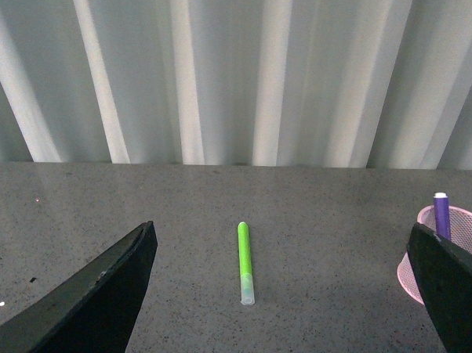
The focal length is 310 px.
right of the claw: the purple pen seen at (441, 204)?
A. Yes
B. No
A.
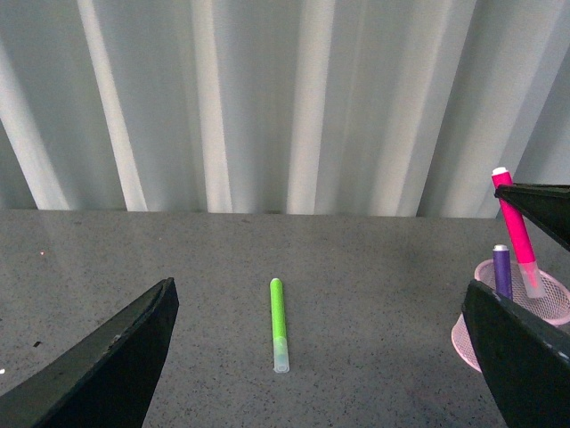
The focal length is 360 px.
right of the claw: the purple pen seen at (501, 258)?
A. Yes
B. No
A.
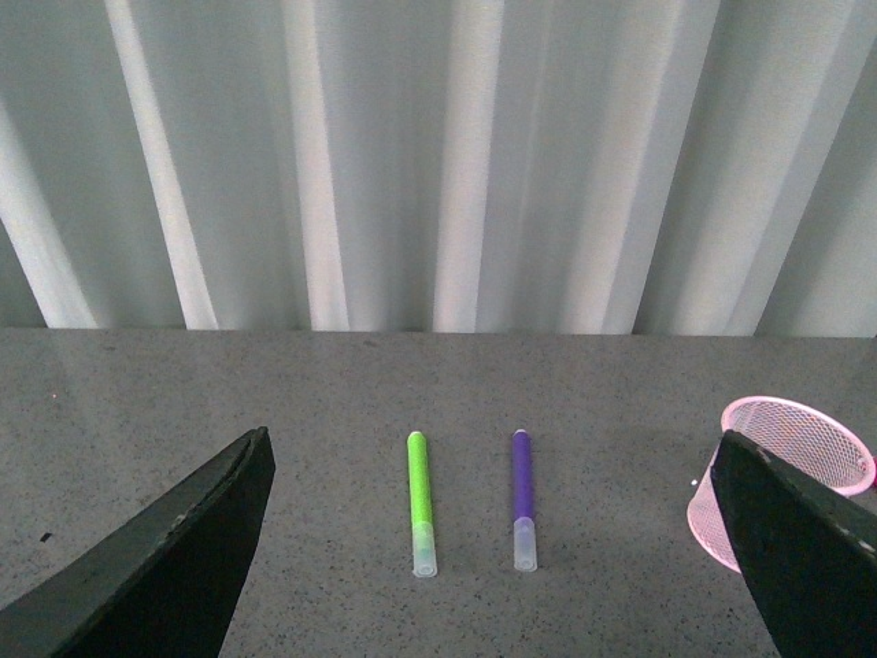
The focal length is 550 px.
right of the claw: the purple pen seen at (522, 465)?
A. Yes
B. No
A.
